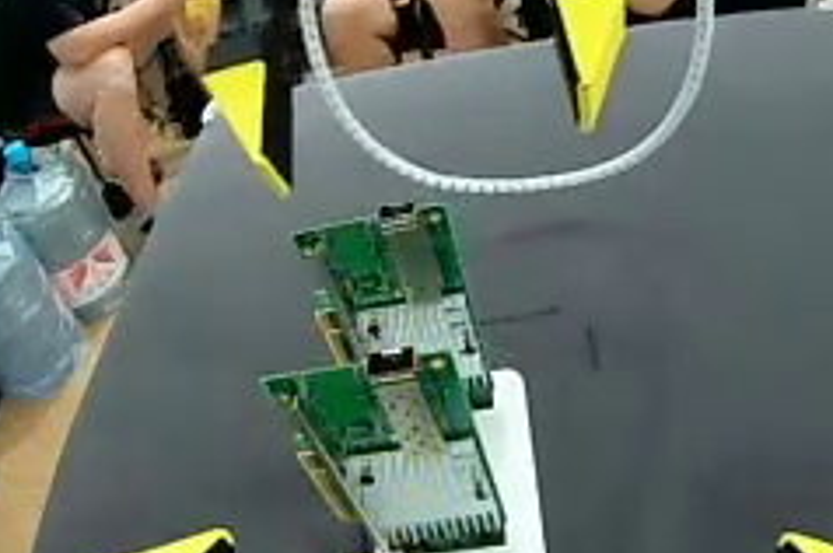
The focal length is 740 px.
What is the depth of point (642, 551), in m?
0.321
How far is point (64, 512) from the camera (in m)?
0.380
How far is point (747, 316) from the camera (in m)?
0.414
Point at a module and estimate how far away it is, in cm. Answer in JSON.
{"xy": [390, 260], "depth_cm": 29.8}
